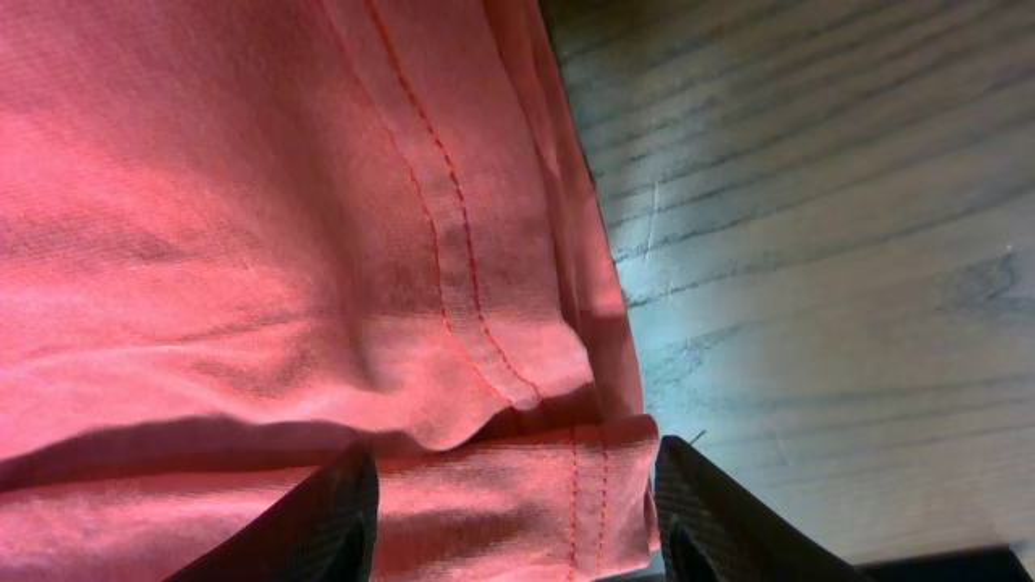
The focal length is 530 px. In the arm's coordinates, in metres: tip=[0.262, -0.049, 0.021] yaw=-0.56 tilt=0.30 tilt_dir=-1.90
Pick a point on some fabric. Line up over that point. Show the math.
Fabric: pixel (308, 269)
Where the gripper would land: (506, 405)
Gap right in the image ~ -0.033 m
Gap up in the image ~ 0.034 m
Image right, in the arm's axes = (cos(yaw), sin(yaw)) = (cos(-0.56), sin(-0.56)) = (0.847, -0.531)
Image up, in the arm's axes = (-sin(yaw), cos(yaw)) = (0.531, 0.847)
Move = gap right * image right + gap up * image up = -0.033 * (0.847, -0.531) + 0.034 * (0.531, 0.847) = (-0.010, 0.046) m
Goal = tip + move = (0.262, -0.049) + (-0.010, 0.046) = (0.252, -0.003) m
Length of the move = sqrt((-0.010)**2 + 0.046**2) = 0.047 m
Already lined up (within 0.02 m)? 0.047 >= 0.02, so no
